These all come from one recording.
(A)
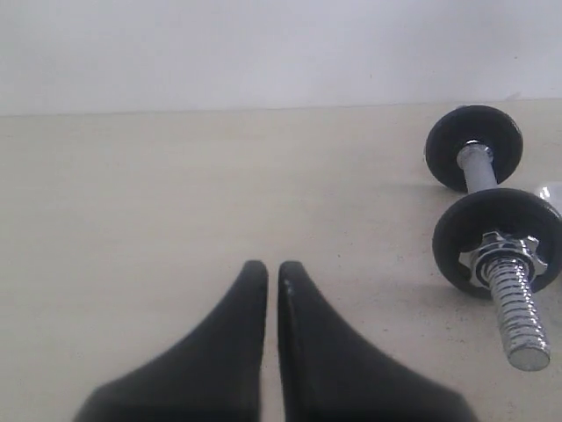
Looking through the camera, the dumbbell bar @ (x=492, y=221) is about 12.6 inches away.
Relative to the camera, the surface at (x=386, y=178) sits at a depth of 19.3 inches.
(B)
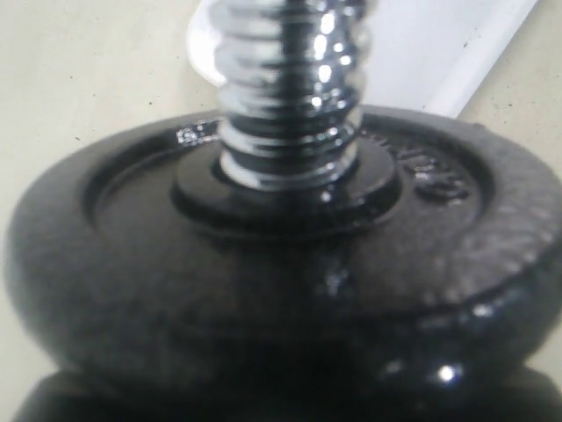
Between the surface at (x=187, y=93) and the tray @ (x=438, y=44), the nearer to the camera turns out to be the tray @ (x=438, y=44).
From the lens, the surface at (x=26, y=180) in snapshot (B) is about 16.0 inches away.
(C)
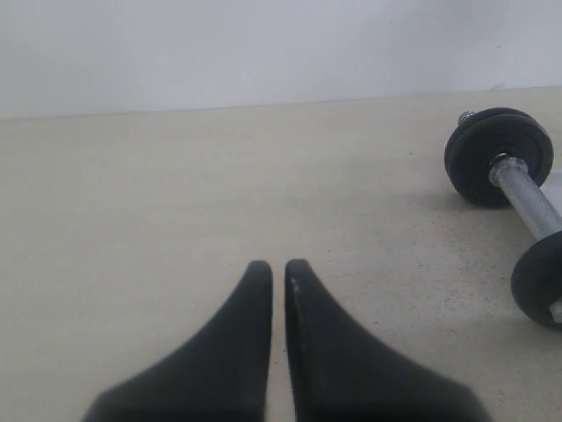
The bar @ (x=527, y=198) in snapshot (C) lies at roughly 13.4 inches from the camera.
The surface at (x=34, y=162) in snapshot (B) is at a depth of 15.9 inches.
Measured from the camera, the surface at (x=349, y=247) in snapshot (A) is 15.6 inches away.
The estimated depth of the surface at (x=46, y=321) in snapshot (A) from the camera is 13.7 inches.
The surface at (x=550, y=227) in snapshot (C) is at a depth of 12.2 inches.
